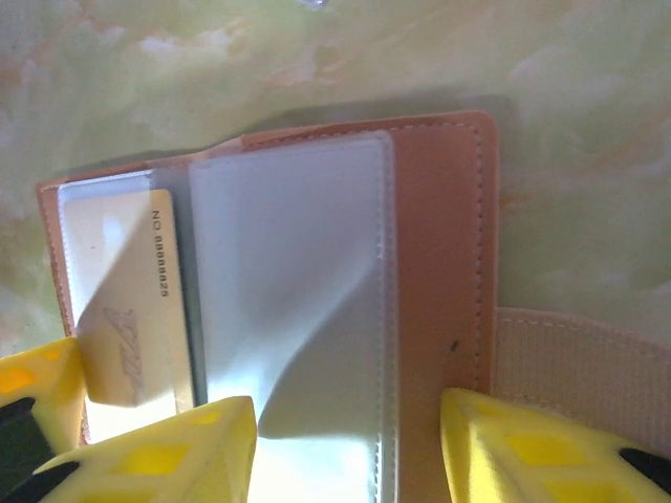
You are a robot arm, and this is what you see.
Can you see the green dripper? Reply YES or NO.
NO
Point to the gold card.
x=127, y=304
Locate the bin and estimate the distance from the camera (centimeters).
not in view
